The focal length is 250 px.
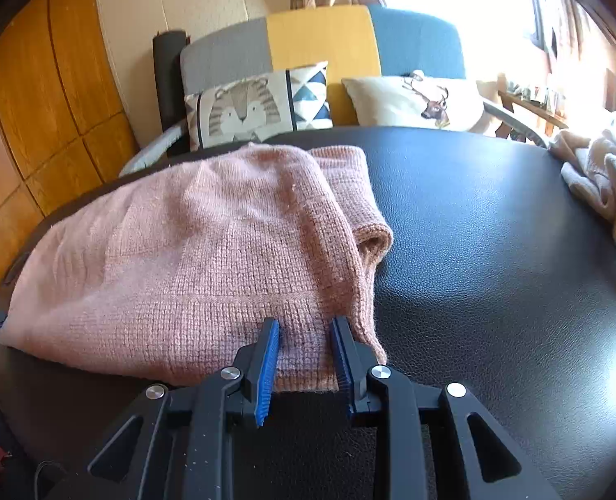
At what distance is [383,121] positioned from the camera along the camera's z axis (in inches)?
25.51

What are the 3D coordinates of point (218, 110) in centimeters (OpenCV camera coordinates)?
(-29.0, -46.5, 71.7)

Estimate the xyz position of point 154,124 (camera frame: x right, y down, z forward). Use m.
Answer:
(-0.808, -0.679, 1.059)

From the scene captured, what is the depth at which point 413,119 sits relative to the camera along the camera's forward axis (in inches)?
24.72

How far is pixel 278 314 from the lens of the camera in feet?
0.374

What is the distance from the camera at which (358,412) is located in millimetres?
62

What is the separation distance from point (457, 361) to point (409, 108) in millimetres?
732

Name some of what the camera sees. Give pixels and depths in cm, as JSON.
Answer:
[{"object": "black table", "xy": [490, 253], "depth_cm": 16.4}]

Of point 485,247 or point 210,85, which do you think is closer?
point 485,247

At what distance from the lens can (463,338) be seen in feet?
0.406

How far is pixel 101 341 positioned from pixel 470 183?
349mm

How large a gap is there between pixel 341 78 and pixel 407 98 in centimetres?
24.4

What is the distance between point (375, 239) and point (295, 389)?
91 millimetres

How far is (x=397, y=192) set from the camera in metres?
0.236

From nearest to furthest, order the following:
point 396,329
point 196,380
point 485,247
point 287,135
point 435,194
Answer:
1. point 196,380
2. point 396,329
3. point 485,247
4. point 435,194
5. point 287,135

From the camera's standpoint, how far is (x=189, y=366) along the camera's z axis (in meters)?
0.099

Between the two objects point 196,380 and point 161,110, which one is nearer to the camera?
point 196,380

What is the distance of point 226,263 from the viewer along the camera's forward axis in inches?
5.24
